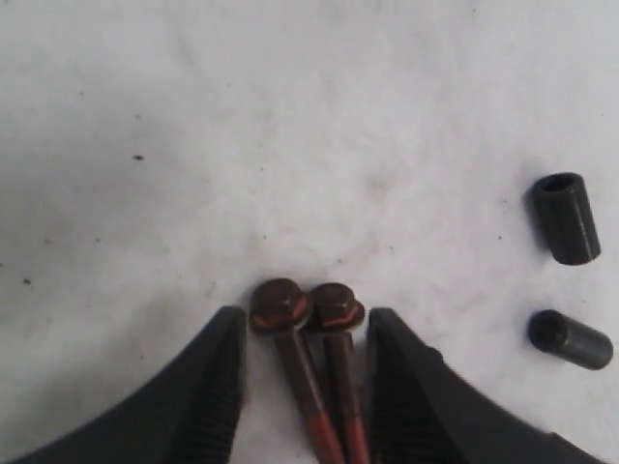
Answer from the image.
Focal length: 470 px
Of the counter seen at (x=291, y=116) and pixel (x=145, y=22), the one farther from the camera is the counter seen at (x=291, y=116).
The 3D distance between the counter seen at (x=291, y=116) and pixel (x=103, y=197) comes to 2.3 inches.
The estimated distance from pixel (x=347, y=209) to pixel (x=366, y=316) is 1.6 inches.
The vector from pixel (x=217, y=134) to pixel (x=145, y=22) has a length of 1.3 inches.
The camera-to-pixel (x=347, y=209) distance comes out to 6.2 inches.
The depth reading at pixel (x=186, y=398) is 3.0 inches.
